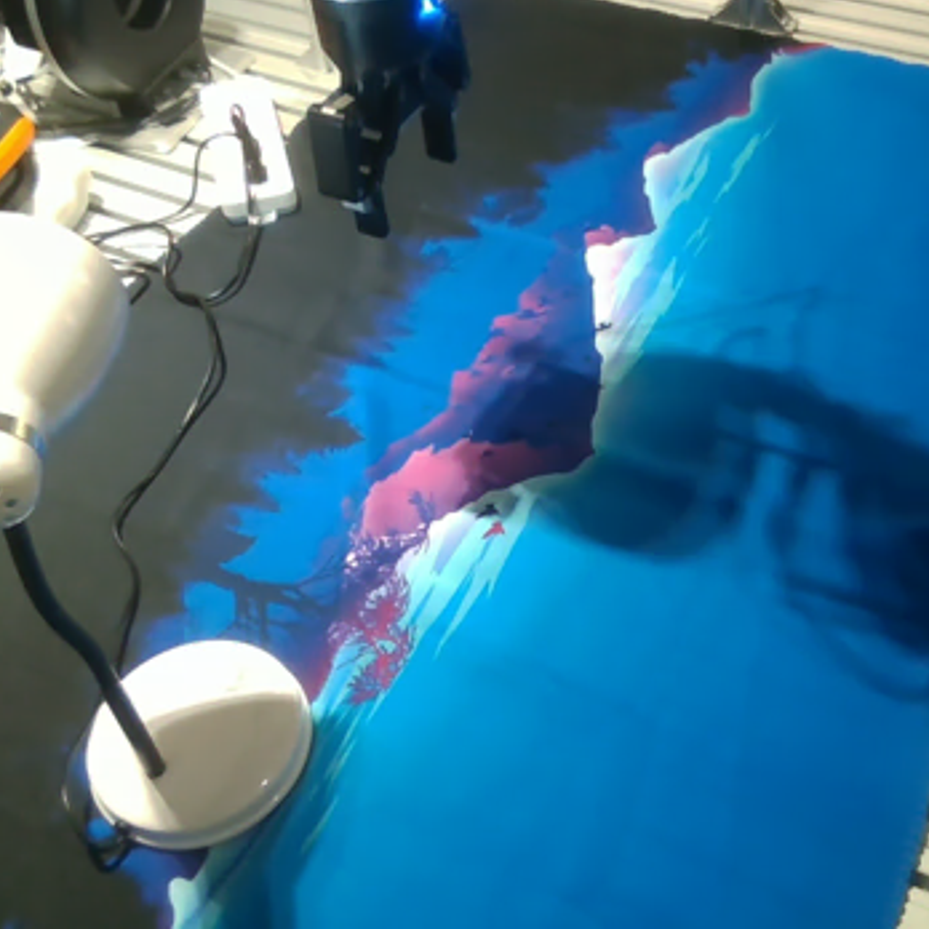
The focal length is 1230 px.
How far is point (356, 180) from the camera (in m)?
0.744
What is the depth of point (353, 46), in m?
0.710
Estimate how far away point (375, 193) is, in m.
0.769
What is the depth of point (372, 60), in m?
0.715
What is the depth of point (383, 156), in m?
0.758
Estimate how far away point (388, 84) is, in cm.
74.6
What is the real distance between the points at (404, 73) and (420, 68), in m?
0.011
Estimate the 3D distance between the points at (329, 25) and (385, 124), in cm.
6.8
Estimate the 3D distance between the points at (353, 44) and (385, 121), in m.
0.056
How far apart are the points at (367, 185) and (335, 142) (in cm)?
4.2
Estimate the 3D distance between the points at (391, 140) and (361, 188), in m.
0.035
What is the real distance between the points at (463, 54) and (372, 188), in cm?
12.2
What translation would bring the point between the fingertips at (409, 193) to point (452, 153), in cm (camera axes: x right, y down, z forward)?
2.7, -3.1, 1.6
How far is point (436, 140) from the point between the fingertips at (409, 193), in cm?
4.5
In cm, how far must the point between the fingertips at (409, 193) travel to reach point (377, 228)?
5.0
